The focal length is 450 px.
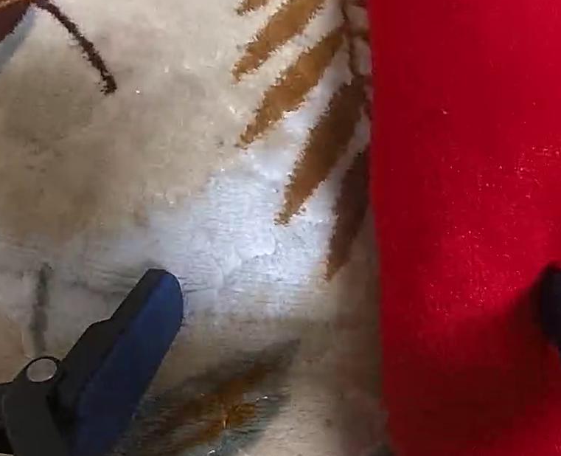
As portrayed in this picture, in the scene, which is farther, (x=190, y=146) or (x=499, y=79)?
(x=190, y=146)

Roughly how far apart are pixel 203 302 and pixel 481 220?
0.072 m

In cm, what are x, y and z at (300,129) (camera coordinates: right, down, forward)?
(0.6, -2.9, 13.2)

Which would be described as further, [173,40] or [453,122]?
[173,40]

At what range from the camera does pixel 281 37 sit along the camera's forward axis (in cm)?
13.7

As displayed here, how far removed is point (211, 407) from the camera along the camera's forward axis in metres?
0.112

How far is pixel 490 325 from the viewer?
9.5cm

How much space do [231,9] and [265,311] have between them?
94 mm

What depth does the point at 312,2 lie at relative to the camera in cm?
14.1

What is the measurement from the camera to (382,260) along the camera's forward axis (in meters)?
0.110

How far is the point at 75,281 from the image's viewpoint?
110mm

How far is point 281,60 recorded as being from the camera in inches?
5.31

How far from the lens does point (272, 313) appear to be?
120 millimetres

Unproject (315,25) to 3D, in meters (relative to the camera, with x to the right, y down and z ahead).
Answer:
(0.010, -0.067, 0.140)

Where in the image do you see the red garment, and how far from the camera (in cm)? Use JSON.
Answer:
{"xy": [532, 119], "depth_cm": 9.8}

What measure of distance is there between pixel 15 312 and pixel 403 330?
0.098 metres

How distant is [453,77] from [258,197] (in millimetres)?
61
